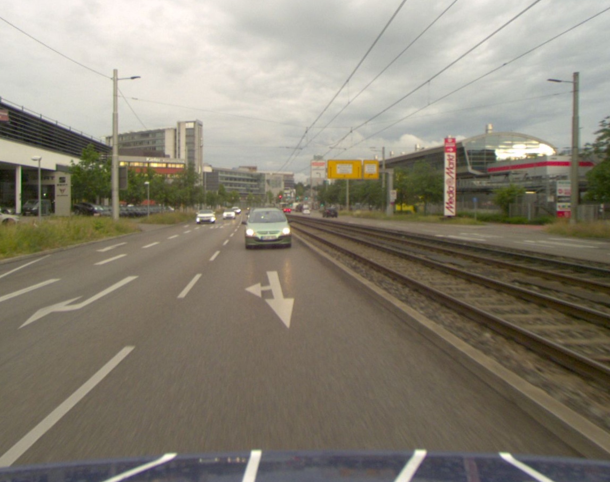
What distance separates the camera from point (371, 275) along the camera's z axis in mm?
11840

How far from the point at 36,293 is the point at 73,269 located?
395 cm

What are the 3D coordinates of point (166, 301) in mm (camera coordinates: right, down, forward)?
(-2595, 1091, 8730)

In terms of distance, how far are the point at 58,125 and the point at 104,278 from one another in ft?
205

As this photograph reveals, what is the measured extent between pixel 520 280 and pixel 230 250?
1036 cm

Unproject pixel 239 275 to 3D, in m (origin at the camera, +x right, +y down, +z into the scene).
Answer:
(-1.69, 0.81, 11.85)

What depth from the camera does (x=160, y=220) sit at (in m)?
48.6

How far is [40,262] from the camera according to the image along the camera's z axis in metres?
15.8

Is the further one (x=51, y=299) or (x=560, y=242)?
(x=560, y=242)

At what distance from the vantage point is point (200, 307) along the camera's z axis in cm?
818

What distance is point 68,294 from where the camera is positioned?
955cm

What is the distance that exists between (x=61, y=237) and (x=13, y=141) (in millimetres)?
39683

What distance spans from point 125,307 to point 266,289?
9.20ft

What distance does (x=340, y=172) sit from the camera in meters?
70.4

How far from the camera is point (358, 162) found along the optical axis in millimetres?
70610

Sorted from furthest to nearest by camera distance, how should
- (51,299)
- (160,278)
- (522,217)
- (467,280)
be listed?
1. (522,217)
2. (160,278)
3. (467,280)
4. (51,299)

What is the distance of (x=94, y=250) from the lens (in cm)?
1981

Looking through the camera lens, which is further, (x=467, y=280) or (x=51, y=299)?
(x=467, y=280)

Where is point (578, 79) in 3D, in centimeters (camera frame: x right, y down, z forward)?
(1913, -1160, 3609)

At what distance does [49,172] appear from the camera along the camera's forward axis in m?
64.1

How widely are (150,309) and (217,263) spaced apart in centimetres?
627

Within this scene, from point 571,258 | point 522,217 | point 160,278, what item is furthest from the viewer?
point 522,217

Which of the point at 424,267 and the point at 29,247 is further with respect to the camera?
the point at 29,247
